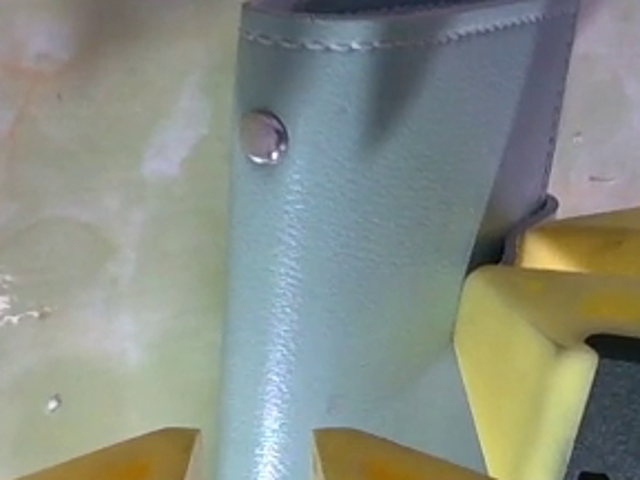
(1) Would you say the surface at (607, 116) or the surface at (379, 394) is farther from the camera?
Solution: The surface at (607, 116)
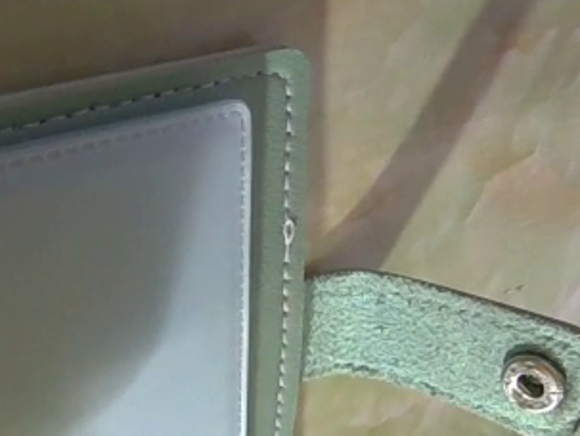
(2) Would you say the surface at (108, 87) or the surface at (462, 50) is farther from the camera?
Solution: The surface at (462, 50)
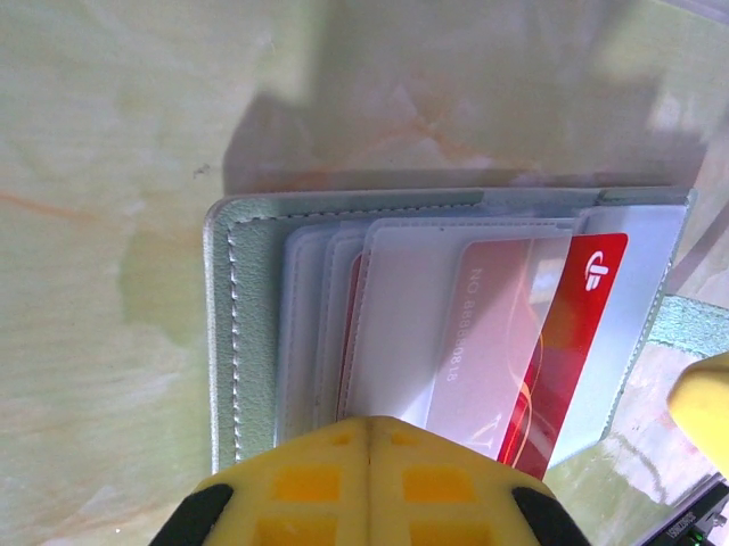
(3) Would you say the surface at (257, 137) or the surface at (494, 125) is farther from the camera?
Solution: The surface at (494, 125)
